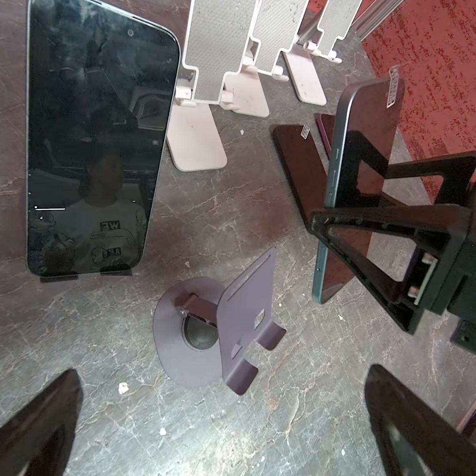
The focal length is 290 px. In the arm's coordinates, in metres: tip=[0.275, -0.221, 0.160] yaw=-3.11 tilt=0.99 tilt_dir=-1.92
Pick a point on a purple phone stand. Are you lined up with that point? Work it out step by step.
Purple phone stand: pixel (231, 309)
Spot straight below the gripper: (119, 371)
Gap right in the picture ≈ 0.037 m
Gap up in the picture ≈ 0.032 m
Picture right, in the arm's axes = (cos(yaw), sin(yaw)) = (cos(-3.11), sin(-3.11)) = (-1.000, -0.032)
Picture up, in the arm's axes = (-sin(yaw), cos(yaw)) = (0.032, -1.000)
Move = gap right × picture right + gap up × picture up = 0.037 × (-1.000, -0.032) + 0.032 × (0.032, -1.000) = (-0.036, -0.033) m
Goal = tip + move = (0.275, -0.221) + (-0.036, -0.033) = (0.239, -0.254) m
Distance to move = √((-0.036)² + (-0.033)²) = 0.049 m
Lined up (within 0.02 m)? 0.049 ≥ 0.02, so no
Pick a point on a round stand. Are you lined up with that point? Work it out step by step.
Round stand: pixel (191, 365)
Spot straight below the gripper: (119, 371)
Gap right in the picture ≈ 0.058 m
Gap up in the picture ≈ 0.003 m
Picture right, in the arm's axes = (cos(yaw), sin(yaw)) = (cos(-3.11), sin(-3.11)) = (-1.000, -0.032)
Picture up, in the arm's axes = (-sin(yaw), cos(yaw)) = (0.032, -1.000)
Move = gap right × picture right + gap up × picture up = 0.058 × (-1.000, -0.032) + 0.003 × (0.032, -1.000) = (-0.058, -0.005) m
Goal = tip + move = (0.275, -0.221) + (-0.058, -0.005) = (0.217, -0.226) m
Distance to move = √((-0.058)² + (-0.005)²) = 0.058 m
Lined up (within 0.02 m)? 0.058 ≥ 0.02, so no
